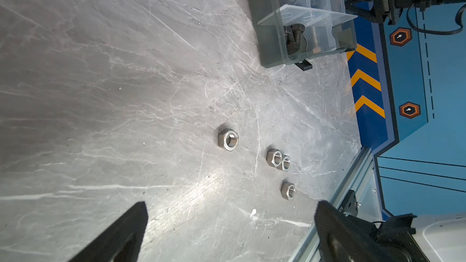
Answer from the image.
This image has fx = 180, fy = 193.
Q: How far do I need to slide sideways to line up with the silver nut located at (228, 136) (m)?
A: 0.005 m left
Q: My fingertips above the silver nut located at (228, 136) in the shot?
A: no
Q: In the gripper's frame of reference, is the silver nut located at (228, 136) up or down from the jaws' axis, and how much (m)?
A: 0.040 m down
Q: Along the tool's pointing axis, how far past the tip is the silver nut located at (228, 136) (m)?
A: 0.126 m
